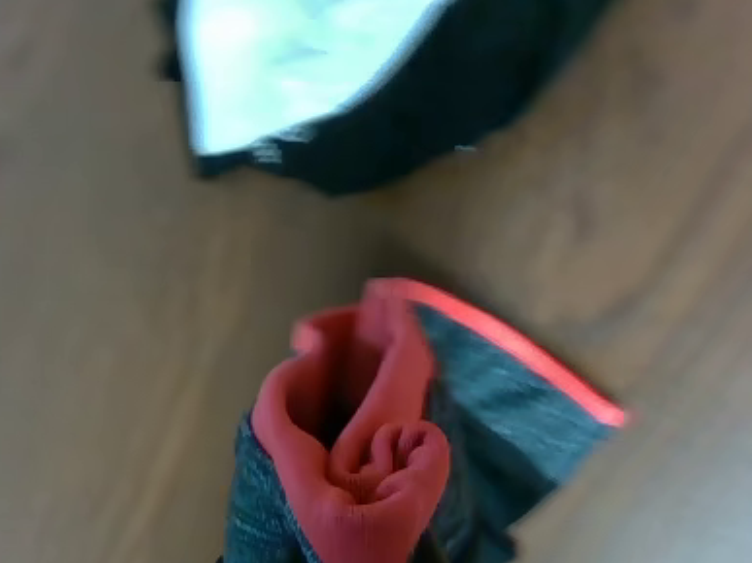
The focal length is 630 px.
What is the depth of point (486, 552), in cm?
32.8
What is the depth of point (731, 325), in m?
0.284
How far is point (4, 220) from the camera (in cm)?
49.8
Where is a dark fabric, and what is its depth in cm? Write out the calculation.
Location: (498, 45)
Edges: (413, 52), (479, 141)
Apparent size = sqrt((479 - 413)**2 + (141 - 52)**2) = 111 px
True size ~ 5.1 cm
Distance = focal length * true size / apparent size = 630 * 5.1 / 111 = 28.9 cm
